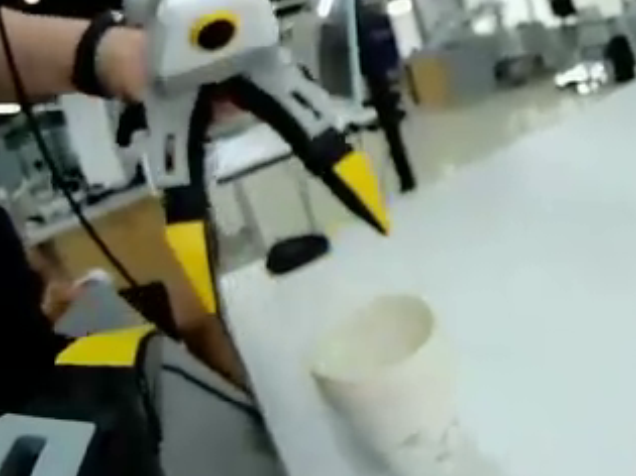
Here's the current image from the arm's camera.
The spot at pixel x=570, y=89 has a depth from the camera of 3.942 meters.
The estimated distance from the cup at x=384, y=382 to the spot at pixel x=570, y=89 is 4.930 meters.
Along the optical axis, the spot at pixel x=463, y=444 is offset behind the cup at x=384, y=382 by 0.060 meters.
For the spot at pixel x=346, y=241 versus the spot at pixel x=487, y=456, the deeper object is the spot at pixel x=346, y=241.
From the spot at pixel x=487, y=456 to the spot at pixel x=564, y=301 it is 0.169 meters.
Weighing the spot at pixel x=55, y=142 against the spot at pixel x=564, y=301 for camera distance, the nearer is the spot at pixel x=564, y=301.
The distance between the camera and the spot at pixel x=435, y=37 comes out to 4.899 meters.
